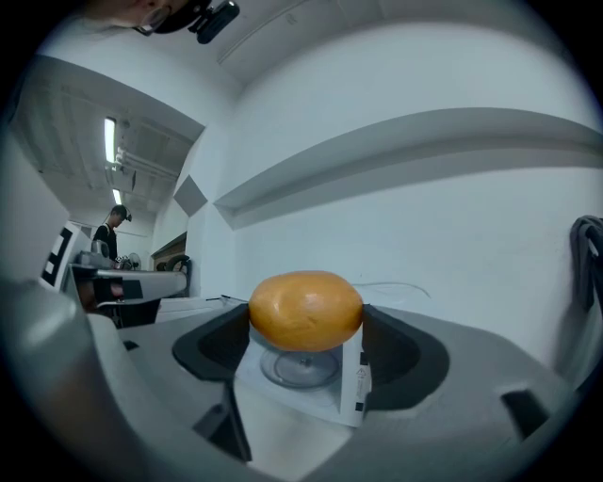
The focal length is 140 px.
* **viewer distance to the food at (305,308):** 7.4 centimetres
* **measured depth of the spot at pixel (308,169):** 57.7 centimetres
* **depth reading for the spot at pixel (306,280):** 8.6 centimetres
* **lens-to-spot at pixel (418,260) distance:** 37.4 centimetres
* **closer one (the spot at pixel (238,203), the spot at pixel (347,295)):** the spot at pixel (347,295)
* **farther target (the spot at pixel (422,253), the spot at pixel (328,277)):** the spot at pixel (422,253)
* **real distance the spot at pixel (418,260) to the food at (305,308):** 47.3 centimetres
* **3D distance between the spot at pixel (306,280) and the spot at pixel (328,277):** 1.5 centimetres
